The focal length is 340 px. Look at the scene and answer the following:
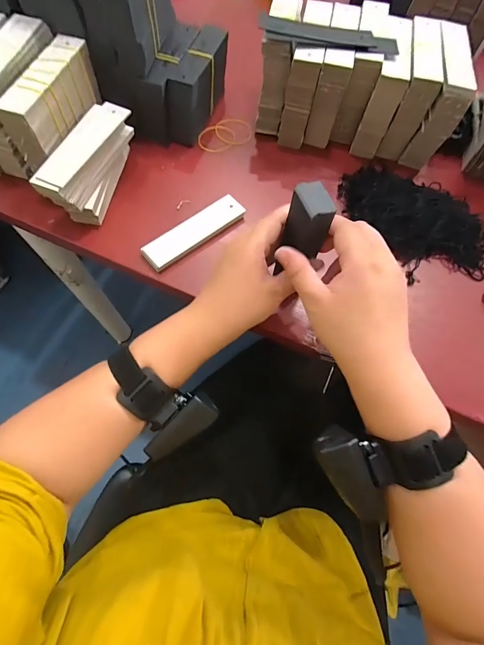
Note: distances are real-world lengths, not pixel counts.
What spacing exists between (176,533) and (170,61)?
1.859 ft

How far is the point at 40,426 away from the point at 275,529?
0.958ft

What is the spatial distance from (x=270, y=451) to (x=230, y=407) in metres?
0.089

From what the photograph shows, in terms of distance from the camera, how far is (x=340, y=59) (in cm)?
37.9

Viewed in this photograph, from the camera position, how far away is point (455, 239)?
389mm

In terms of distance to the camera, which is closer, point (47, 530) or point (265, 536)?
point (47, 530)

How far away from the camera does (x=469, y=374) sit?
1.848 ft

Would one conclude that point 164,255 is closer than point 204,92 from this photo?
Yes

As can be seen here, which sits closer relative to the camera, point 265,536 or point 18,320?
point 265,536

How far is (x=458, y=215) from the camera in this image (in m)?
0.385

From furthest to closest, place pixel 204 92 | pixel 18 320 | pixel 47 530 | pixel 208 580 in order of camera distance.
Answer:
pixel 18 320 → pixel 204 92 → pixel 208 580 → pixel 47 530

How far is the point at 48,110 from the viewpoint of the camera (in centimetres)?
34.0

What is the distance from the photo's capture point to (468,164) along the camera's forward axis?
46.5 cm

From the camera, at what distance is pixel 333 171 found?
45.2 centimetres

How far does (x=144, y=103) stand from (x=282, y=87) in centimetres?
17.3

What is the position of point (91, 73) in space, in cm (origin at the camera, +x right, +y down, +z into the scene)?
(-17.5, -29.0, 39.3)

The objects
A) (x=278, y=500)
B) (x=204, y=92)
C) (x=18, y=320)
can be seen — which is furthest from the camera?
(x=18, y=320)

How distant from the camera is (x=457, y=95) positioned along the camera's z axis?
0.373m

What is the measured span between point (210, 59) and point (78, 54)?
15.3cm

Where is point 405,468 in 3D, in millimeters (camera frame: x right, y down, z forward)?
(114, 102, 237)

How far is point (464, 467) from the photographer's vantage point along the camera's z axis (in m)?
0.236

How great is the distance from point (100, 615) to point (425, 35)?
647 mm

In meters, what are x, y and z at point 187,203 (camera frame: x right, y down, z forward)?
(-0.067, -0.148, 0.417)
